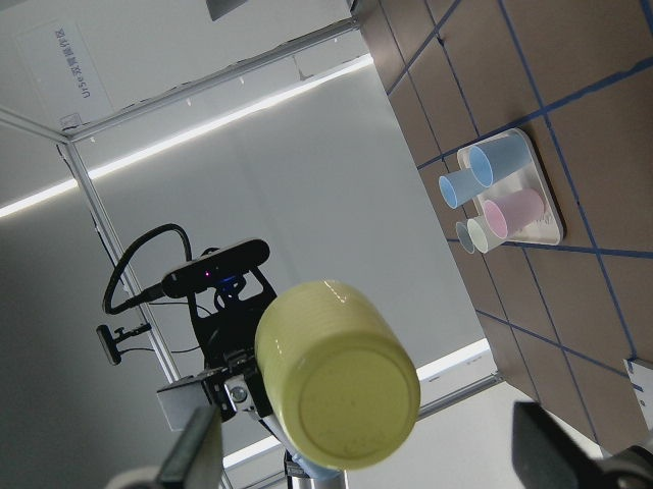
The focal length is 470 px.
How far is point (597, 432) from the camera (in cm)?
102.4
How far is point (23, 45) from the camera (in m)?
2.47
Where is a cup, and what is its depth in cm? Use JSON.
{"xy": [508, 213], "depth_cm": 83.6}
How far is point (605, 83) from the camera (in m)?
0.59
